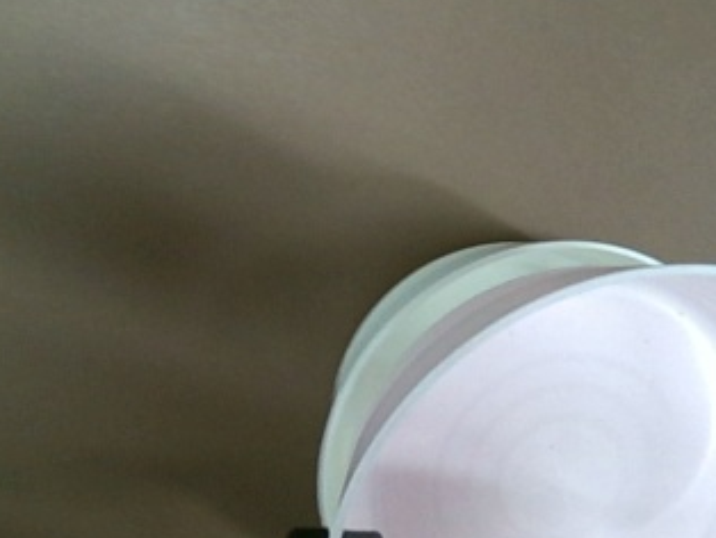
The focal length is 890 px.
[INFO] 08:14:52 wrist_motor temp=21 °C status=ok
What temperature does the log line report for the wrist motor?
The log line reports a wrist motor temperature of 21 °C.
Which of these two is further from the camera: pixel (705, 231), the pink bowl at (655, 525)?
Pixel (705, 231).
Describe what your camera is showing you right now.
A few pale, round containers like bowls are nested together at the lower right, the top one a light pinkish white and those beneath it pale green. They sit on a plain brown surface, with a broad dark shadow stretching away to the left. Small dark tips poke in at the bottom edge of the view.
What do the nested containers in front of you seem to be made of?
They look like they are made of smooth plastic.
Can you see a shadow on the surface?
Yes, a wide, dark shadow falls across the surface.
